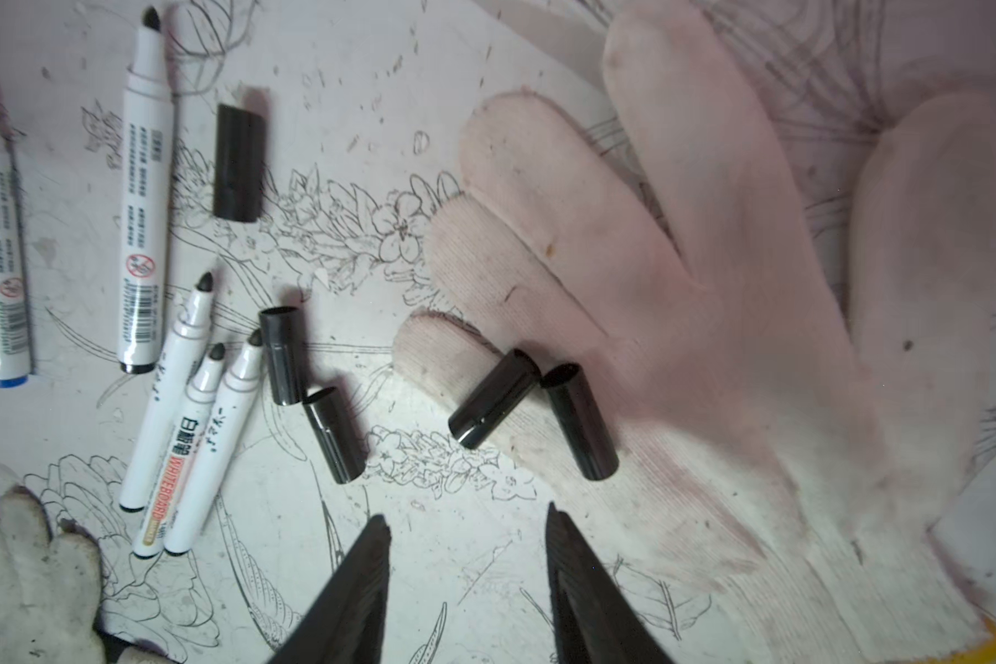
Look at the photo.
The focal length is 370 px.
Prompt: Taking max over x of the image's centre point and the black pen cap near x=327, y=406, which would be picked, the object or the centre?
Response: the centre

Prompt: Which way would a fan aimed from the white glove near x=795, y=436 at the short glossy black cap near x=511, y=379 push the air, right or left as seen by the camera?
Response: left

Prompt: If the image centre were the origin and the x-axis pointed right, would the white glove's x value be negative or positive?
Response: positive

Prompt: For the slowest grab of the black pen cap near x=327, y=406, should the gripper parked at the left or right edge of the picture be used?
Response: right

